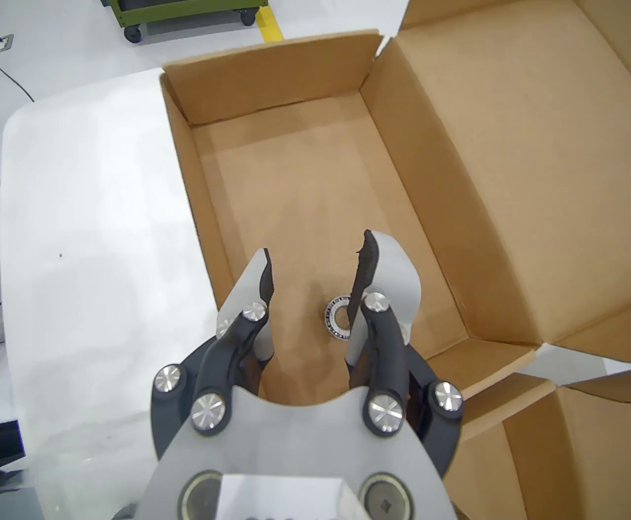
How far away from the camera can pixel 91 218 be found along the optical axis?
0.22 m

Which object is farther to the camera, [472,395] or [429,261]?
[429,261]

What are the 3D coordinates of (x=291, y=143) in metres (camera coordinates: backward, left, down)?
(-0.246, 0.018, -0.114)

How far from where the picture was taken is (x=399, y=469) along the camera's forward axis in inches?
1.85

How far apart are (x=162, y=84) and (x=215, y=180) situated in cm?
8.7

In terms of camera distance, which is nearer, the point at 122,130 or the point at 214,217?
the point at 214,217

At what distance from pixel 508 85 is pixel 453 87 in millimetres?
48

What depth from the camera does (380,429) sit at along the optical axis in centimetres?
5.2

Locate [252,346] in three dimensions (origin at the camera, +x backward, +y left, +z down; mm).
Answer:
(-80, 19, 33)

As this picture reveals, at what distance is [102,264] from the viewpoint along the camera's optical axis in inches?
8.32

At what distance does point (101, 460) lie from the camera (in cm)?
17.7

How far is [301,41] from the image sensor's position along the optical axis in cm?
19.6

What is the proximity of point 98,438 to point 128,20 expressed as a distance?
1.39 metres

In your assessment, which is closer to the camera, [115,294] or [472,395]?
[472,395]

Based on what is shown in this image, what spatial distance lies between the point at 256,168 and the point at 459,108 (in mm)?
194

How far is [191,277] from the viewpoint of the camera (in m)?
0.21

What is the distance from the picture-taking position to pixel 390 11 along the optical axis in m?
1.12

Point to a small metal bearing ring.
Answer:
(337, 315)
